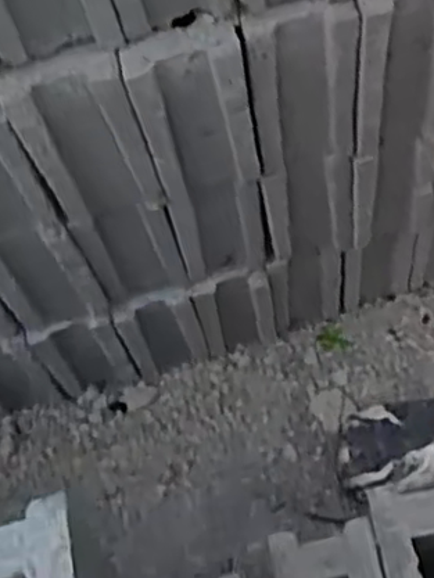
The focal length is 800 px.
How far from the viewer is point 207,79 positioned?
2.191ft

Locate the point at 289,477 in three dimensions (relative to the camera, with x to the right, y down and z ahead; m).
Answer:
(0.095, 0.235, 1.075)

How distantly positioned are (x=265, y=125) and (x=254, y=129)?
11 mm

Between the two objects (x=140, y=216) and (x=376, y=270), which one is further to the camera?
(x=376, y=270)

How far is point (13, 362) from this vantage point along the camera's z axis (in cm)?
103.5

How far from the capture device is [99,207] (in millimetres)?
795

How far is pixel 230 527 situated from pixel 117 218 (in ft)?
1.48

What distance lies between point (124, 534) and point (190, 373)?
214mm

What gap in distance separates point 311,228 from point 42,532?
452mm

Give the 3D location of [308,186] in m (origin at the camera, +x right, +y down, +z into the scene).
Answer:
(0.098, -0.110, 0.848)

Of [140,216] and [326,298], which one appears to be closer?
[140,216]

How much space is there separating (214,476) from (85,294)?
0.32 meters

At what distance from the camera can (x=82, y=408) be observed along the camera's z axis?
45.26 inches

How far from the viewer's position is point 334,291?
3.598 feet

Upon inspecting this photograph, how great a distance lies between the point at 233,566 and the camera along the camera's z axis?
1.03m

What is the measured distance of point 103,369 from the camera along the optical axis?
3.690 ft

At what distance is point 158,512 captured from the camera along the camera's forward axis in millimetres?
1084

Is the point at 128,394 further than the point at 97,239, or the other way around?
the point at 128,394

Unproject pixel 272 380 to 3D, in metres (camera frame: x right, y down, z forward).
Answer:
(0.078, 0.121, 1.135)

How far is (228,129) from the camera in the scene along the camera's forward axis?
72.8 cm

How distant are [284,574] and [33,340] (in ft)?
1.30
